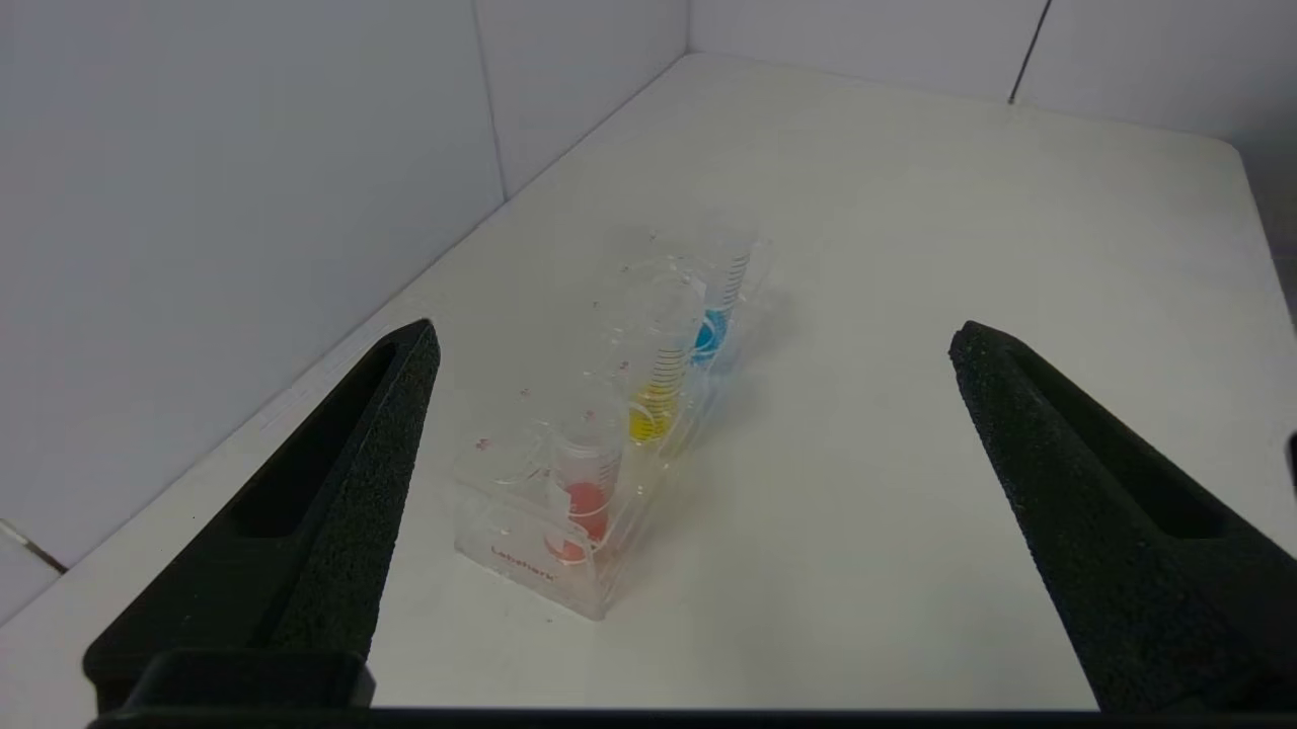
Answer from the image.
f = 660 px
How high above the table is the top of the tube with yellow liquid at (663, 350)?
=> Measured up from the table, the highest point of the tube with yellow liquid at (663, 350) is at 0.068 m.
